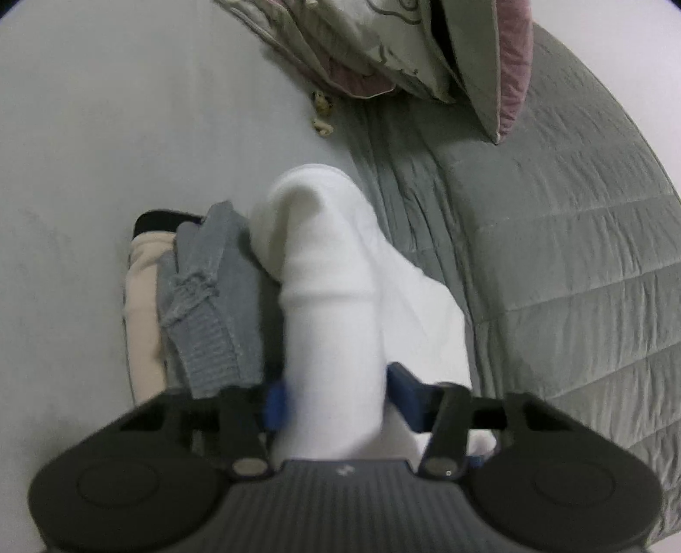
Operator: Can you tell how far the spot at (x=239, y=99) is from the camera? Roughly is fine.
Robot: 348 mm or so.
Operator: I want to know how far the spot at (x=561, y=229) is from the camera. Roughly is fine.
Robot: The camera is 451 mm from the spot at (x=561, y=229).
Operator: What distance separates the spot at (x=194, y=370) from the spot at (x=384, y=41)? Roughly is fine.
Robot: Somewhere around 562 mm.
